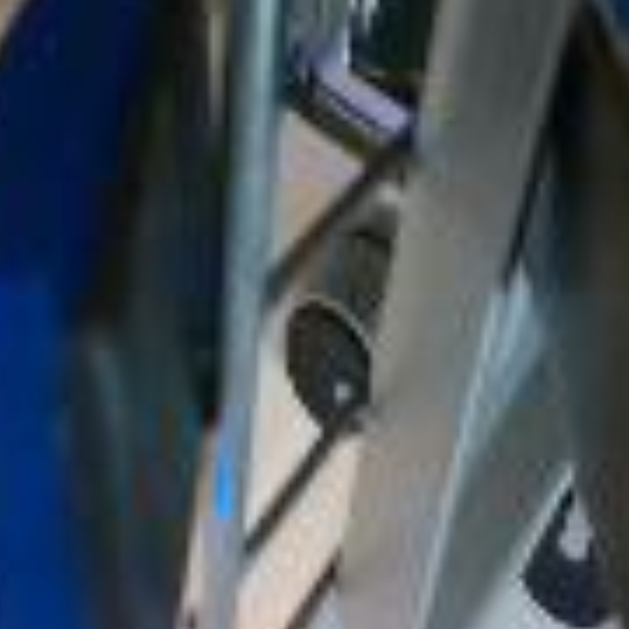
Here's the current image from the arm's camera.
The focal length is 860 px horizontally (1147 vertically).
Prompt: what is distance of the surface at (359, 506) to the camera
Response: Maybe 11.1 cm.

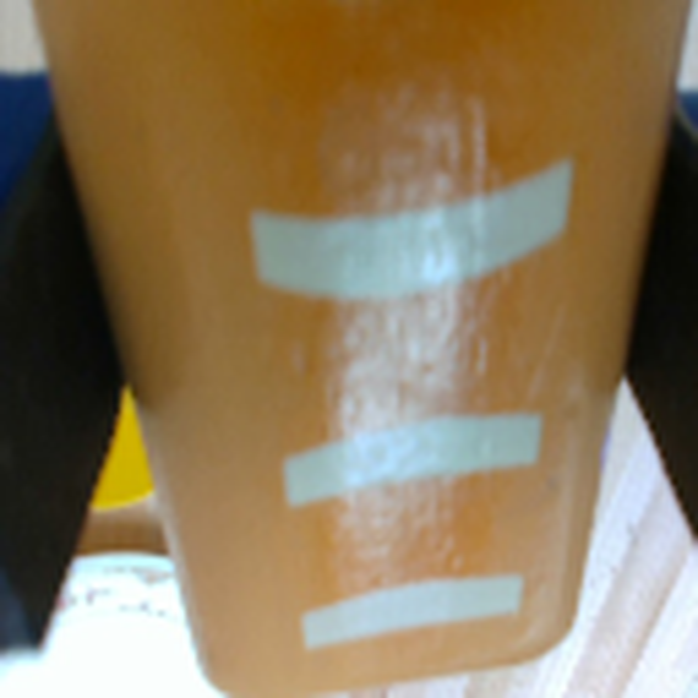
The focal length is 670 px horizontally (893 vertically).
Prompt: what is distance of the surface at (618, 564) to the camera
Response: Maybe 52.7 cm.

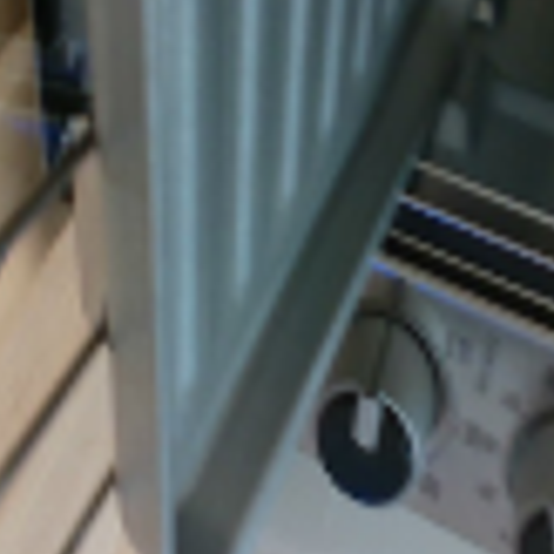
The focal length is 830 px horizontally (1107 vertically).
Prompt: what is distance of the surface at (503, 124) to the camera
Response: Maybe 25.6 cm.

